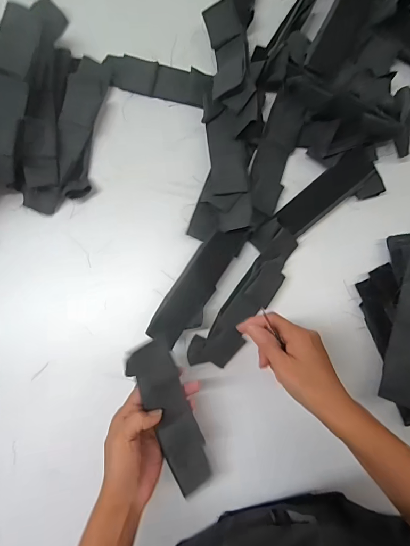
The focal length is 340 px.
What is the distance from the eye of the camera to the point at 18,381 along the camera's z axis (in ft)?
1.52

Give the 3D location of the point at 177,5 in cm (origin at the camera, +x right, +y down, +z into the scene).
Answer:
(-4.1, -39.7, 50.2)

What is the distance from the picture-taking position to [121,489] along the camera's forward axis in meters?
0.33

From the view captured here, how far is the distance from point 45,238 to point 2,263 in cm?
7.0

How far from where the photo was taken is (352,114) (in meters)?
0.43

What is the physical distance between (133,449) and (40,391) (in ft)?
0.67

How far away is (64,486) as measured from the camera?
45.4 centimetres

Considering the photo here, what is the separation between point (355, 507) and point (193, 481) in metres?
0.21

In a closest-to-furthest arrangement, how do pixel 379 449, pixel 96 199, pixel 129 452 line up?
pixel 379 449
pixel 129 452
pixel 96 199

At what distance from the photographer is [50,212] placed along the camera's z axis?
0.48 m

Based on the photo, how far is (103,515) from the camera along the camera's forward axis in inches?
12.42

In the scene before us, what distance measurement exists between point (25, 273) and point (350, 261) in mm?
458

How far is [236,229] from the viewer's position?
17.50 inches

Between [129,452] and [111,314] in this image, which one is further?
[111,314]

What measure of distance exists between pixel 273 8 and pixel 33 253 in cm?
52.1

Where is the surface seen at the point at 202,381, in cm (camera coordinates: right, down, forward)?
(-0.3, 14.8, 46.0)

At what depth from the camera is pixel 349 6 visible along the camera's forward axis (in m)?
0.47

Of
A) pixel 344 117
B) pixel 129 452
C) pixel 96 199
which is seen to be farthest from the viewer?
pixel 96 199

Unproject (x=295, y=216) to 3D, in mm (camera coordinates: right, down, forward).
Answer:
(125, -79, 470)

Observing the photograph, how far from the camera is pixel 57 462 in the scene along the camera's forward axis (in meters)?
0.46

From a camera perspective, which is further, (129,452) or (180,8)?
(180,8)

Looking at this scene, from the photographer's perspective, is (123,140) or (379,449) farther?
(123,140)

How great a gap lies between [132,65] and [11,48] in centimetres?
15.6
